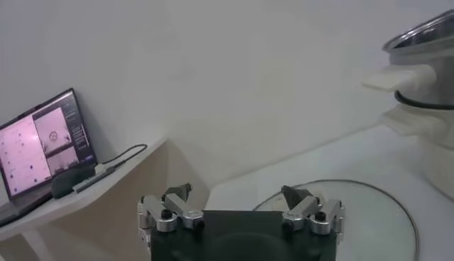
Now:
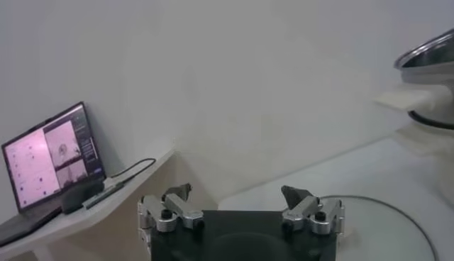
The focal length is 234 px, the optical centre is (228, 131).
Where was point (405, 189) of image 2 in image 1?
[391, 172]
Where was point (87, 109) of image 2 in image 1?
[77, 96]
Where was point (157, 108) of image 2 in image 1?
[149, 95]
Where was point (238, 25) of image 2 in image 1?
[231, 10]
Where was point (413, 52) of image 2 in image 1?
[402, 37]
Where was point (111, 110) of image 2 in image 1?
[102, 96]
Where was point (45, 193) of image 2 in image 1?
[36, 181]
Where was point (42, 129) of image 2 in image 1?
[31, 116]
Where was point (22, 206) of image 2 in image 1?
[12, 193]
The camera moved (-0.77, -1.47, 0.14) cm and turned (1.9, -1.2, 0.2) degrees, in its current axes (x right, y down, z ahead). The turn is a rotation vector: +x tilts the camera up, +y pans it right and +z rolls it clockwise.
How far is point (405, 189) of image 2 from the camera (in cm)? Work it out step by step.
Match in image 1: (391, 172)
Lens distortion: small
With the camera's turn undone = (391, 172) rotated by (-1.9, 1.2, -0.2) degrees = (400, 180)
Parallax in y = 180 - 189 = -9 px, too small to triangulate
Estimated depth: about 40.8 cm
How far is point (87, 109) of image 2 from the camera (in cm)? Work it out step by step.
Match in image 1: (77, 96)
Lens distortion: small
With the camera's turn undone = (77, 96) rotated by (-1.9, 1.2, -0.2) degrees = (84, 105)
Parallax in y = 105 - 109 = -4 px, too small to triangulate
Estimated depth: about 72.2 cm
